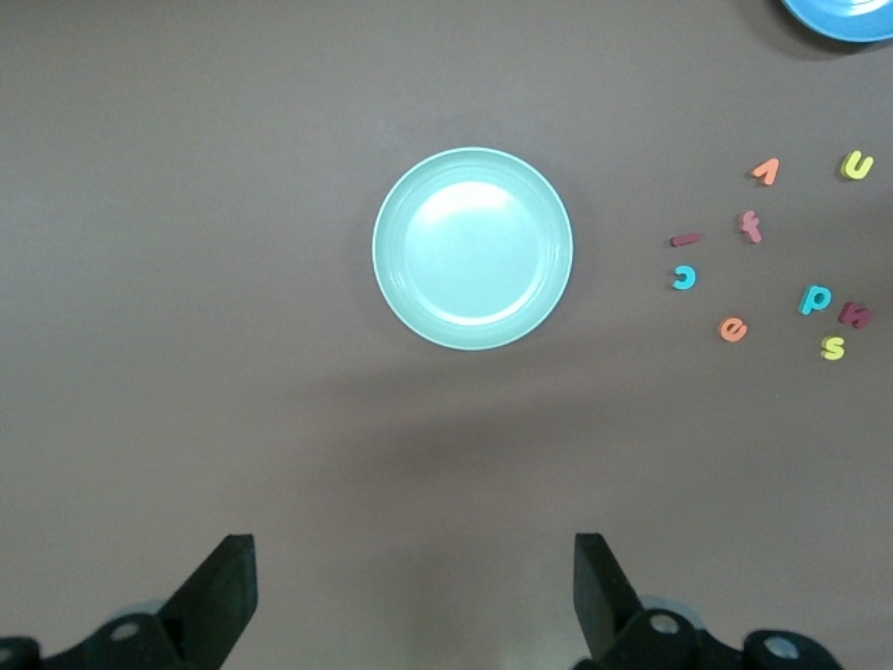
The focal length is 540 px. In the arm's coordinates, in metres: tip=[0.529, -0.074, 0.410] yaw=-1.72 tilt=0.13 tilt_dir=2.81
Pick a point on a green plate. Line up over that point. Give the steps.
Green plate: pixel (472, 240)
Spot straight below the gripper: (450, 315)
Offset right in the image ~ 0.024 m
Offset up in the image ~ 0.076 m
Image right, in the arm's axes = (cos(yaw), sin(yaw)) = (cos(-1.72), sin(-1.72)) = (-0.149, -0.989)
Image up, in the arm's axes = (-sin(yaw), cos(yaw)) = (0.989, -0.149)
Move = offset right * image right + offset up * image up = 0.024 * (-0.149, -0.989) + 0.076 * (0.989, -0.149) = (0.072, -0.035) m
Goal = tip + move = (0.529, -0.074) + (0.072, -0.035) = (0.601, -0.109) m
Length of the move = sqrt(0.072**2 + (-0.035)**2) = 0.080 m
Lined up already (within 0.02 m)? 0.080 >= 0.02, so no
